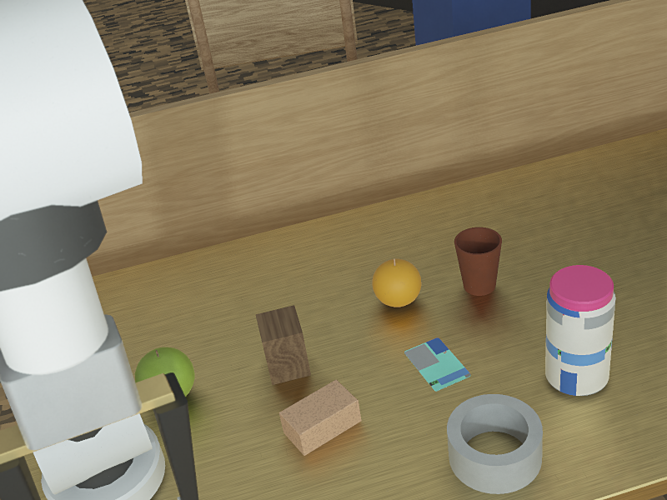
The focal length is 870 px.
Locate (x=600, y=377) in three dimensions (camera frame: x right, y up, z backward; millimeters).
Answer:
(324, -155, -1057)

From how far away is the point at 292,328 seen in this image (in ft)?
3.701

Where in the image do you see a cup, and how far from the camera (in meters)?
(480, 265), 1.208 meters

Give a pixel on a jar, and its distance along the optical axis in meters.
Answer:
(579, 330), 1.005 meters

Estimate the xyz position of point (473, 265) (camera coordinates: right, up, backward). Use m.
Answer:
(0.194, -0.021, -1.211)

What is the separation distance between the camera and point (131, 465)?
1032 millimetres

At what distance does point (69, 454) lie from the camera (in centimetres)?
95.3

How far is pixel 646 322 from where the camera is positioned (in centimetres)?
116.4

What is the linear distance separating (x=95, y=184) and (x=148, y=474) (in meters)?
0.689

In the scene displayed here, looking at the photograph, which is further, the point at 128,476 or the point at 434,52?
the point at 434,52

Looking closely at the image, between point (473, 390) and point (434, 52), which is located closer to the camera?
point (473, 390)

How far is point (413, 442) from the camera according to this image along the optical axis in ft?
3.447

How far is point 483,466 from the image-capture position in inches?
37.51

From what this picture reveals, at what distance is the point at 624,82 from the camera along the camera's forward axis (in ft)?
5.551

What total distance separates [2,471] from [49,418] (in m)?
0.039

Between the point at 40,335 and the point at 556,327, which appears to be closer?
the point at 40,335

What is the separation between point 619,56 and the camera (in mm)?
1655

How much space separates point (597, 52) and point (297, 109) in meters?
0.580

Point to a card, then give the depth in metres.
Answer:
(437, 364), 1.149 metres

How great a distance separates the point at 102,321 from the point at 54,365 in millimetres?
34
